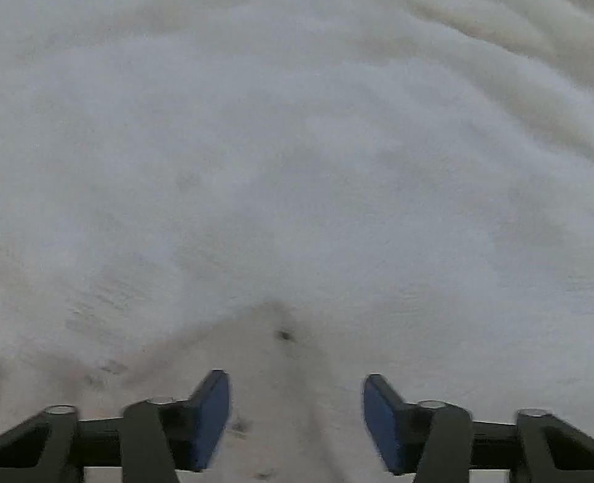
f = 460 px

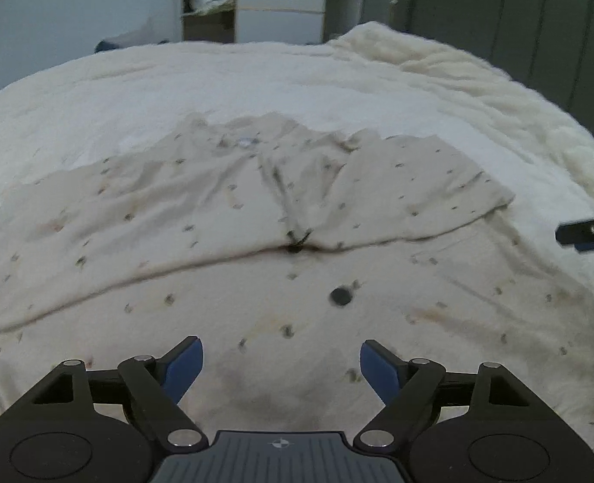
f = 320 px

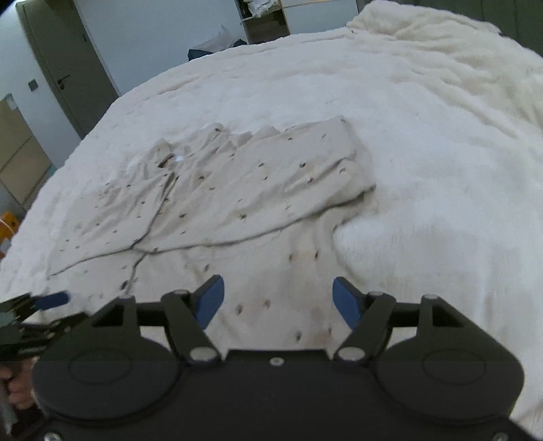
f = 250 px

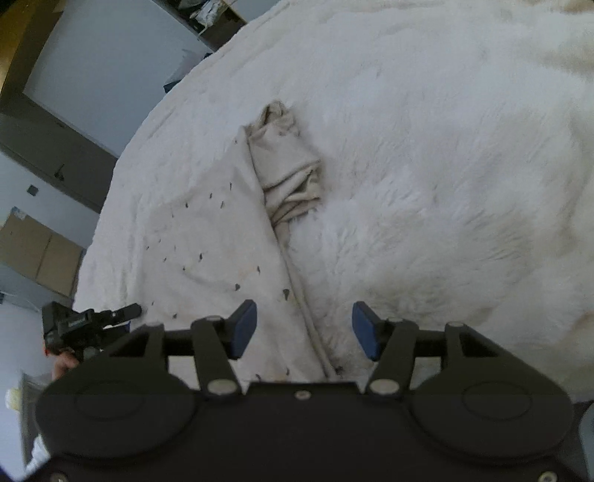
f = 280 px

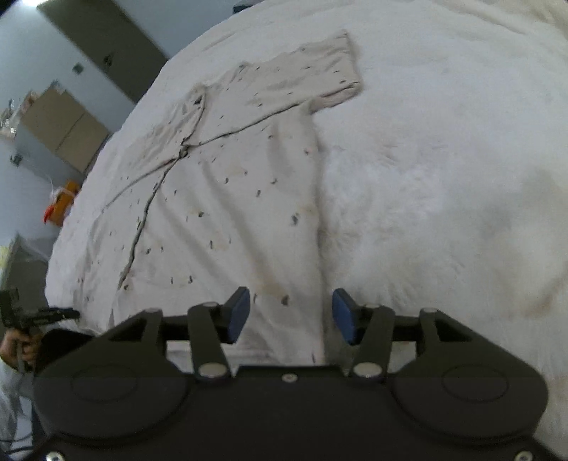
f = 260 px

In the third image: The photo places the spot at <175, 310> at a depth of 81mm.
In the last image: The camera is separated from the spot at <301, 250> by 181mm.
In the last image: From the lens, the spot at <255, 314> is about 178mm away.
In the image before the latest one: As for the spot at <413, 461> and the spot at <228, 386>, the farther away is the spot at <228, 386>.
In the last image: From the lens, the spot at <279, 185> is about 225mm away.
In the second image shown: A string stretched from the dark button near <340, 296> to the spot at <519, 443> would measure 185mm.
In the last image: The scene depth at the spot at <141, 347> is 61mm.
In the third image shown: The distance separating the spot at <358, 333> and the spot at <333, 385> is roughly 24mm.
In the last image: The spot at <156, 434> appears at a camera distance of 36mm.
